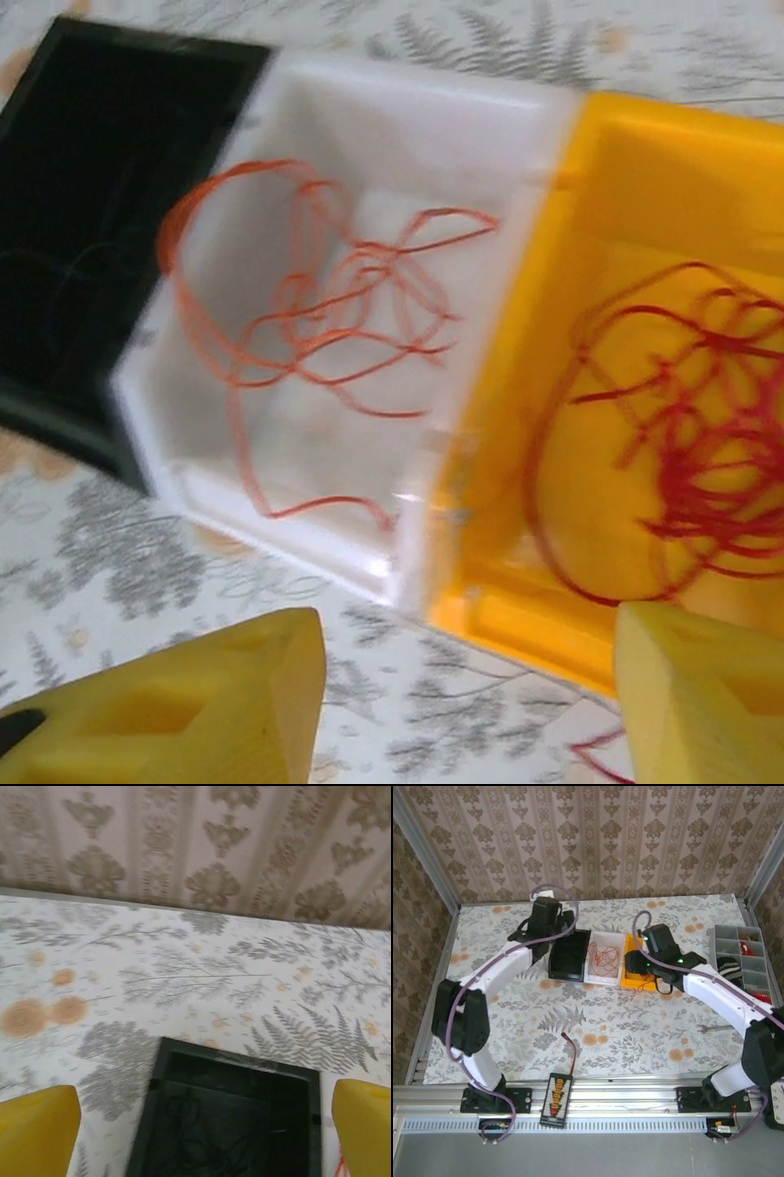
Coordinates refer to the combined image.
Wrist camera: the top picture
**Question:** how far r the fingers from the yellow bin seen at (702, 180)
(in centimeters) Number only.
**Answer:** 16.9

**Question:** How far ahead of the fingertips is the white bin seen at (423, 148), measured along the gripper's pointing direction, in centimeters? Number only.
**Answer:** 20.2

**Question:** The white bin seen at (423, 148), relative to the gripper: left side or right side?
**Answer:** left

